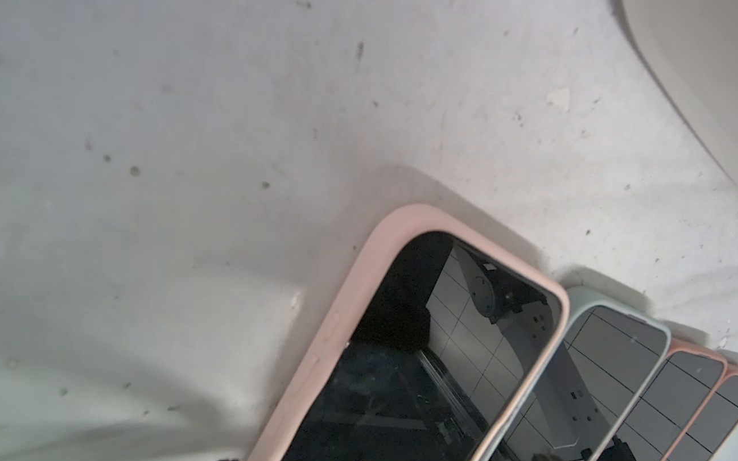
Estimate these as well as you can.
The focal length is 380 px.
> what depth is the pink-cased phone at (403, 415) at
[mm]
113 millimeters
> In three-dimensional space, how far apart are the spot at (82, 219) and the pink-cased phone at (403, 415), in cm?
9.3 centimeters
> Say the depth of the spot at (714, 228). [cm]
15.7 centimeters
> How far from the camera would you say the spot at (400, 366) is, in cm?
10.6 centimeters
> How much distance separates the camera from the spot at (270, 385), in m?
0.101 meters
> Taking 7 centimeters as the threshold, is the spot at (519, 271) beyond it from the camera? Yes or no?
Yes
